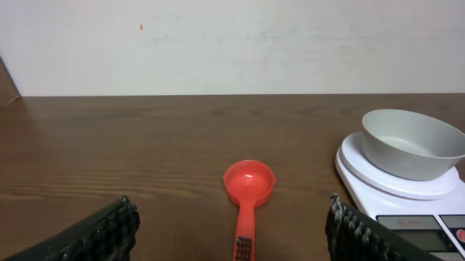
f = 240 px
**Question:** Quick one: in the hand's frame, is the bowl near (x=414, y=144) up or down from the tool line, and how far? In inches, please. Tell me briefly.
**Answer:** Move the gripper 3.9 in down.

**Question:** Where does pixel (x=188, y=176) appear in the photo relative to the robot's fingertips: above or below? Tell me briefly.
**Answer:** Pixel (x=188, y=176) appears above the robot's fingertips in the photo.

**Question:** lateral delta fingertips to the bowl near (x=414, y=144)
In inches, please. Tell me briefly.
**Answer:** It's 10.5 in right.

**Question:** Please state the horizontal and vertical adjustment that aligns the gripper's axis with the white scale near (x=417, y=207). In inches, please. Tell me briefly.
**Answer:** The gripper should go 8.4 in right and 5.0 in down.

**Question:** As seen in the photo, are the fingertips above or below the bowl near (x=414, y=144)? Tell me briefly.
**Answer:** In the photo, the fingertips are below the bowl near (x=414, y=144).

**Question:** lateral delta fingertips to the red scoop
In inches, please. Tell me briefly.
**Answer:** It's 0.8 in right.

